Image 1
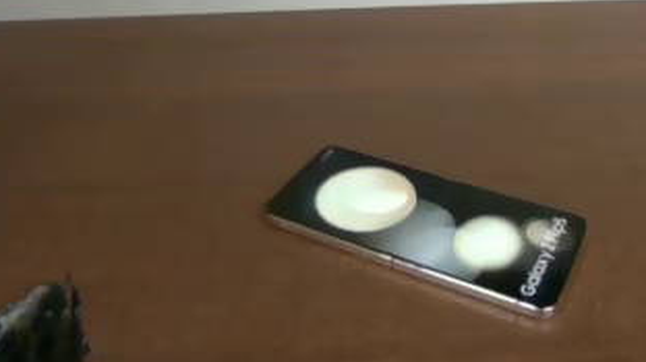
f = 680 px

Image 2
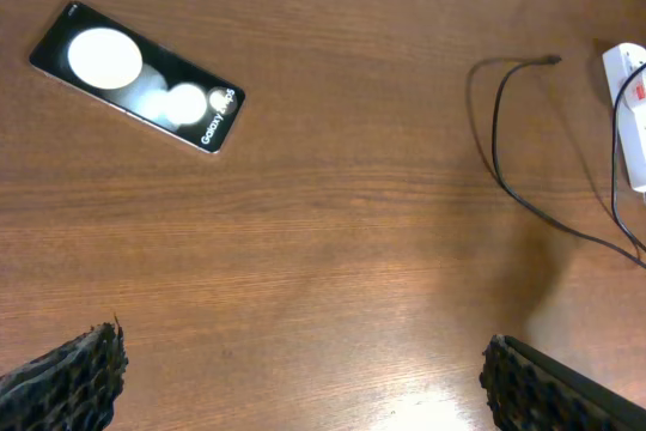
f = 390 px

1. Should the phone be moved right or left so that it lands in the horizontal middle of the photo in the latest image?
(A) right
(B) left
A
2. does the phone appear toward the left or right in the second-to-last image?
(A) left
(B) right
B
